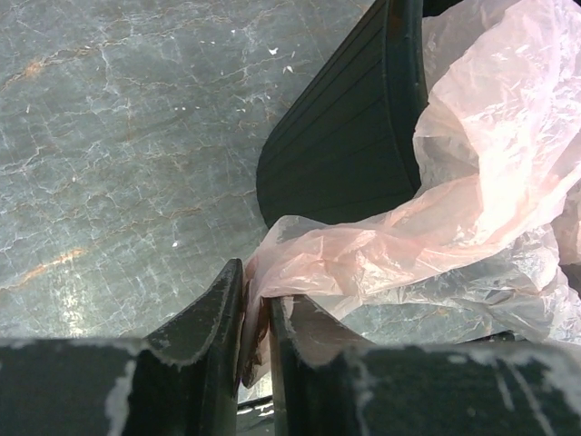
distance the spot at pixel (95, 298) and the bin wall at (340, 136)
26.0 centimetres.
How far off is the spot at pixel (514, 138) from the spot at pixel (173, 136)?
31.4 centimetres.
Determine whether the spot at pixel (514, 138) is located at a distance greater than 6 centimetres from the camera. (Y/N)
Y.
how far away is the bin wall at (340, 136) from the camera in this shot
20.9 centimetres.
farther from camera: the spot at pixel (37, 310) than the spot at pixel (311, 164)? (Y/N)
Y.
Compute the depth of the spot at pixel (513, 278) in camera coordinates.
14.4 centimetres.
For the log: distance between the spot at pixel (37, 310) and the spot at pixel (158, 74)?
24.0 centimetres.
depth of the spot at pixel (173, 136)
37.0 centimetres.
